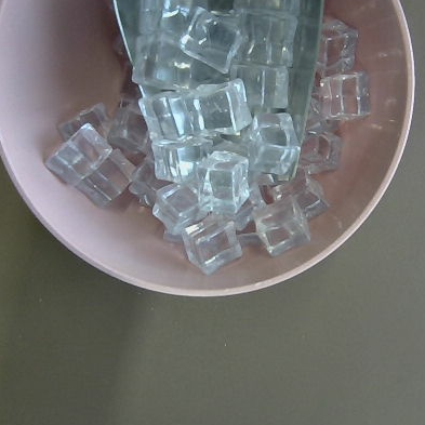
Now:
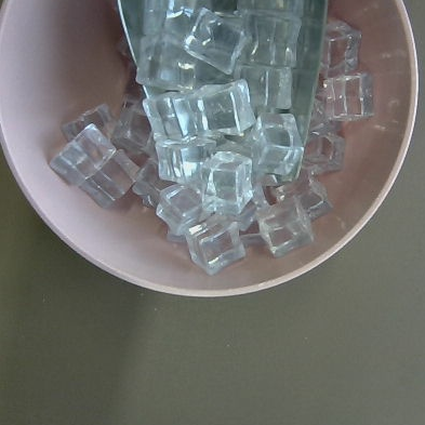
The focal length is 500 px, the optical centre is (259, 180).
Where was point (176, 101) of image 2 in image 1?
[172, 100]
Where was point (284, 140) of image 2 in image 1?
[281, 139]
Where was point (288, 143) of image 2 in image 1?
[284, 142]
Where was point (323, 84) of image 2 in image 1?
[320, 83]
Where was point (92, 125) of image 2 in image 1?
[88, 125]
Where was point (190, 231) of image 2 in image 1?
[187, 231]
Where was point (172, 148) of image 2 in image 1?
[168, 148]
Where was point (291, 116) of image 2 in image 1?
[287, 115]
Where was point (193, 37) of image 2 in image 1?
[188, 36]
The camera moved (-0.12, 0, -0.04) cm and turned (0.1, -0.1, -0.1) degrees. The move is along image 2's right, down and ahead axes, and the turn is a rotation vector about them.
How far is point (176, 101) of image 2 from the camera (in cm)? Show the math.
Same point in image 1: (172, 100)
Lens distortion: small
With the camera's turn undone = (172, 100) rotated by (-0.1, 0.1, 0.1) degrees = (173, 101)
Parallax in x = 173 − 176 = -3 px, too small to triangulate
Depth by eye ≈ 24.8 cm
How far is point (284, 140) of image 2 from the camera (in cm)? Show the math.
Same point in image 1: (281, 139)
Lens distortion: small
With the camera's turn undone = (281, 139) rotated by (-0.1, 0.1, 0.1) degrees = (282, 140)
Parallax in x = 282 − 284 = -2 px, too small to triangulate
Depth by eye ≈ 24.5 cm
